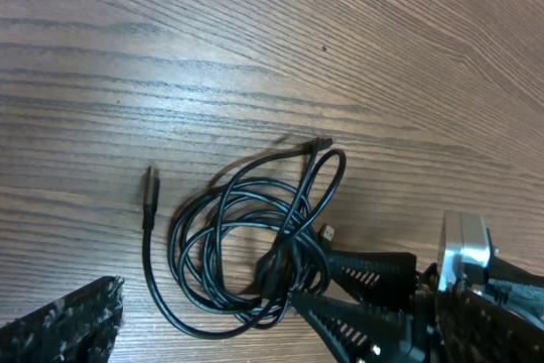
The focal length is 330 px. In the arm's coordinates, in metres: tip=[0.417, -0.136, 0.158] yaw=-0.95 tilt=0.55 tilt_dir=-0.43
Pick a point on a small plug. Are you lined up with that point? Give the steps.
Small plug: at (150, 198)
Where the gripper would land: (177, 188)
Error right in the picture: about -0.018 m
Error up in the picture: about -0.005 m
Picture right, in the arm's axes = (cos(yaw), sin(yaw)) = (cos(-0.95), sin(-0.95)) = (0.582, -0.813)
Picture up, in the arm's axes = (-sin(yaw), cos(yaw)) = (0.813, 0.582)
Move = error right * picture right + error up * picture up = -0.018 * (0.582, -0.813) + (-0.005) * (0.813, 0.582) = (-0.015, 0.012) m
Goal = tip + move = (0.417, -0.136) + (-0.015, 0.012) = (0.402, -0.124) m
Distance to move = sqrt((-0.015)^2 + 0.012^2) = 0.019 m
Lined up (within 0.02 m)? 0.019 < 0.02, so yes
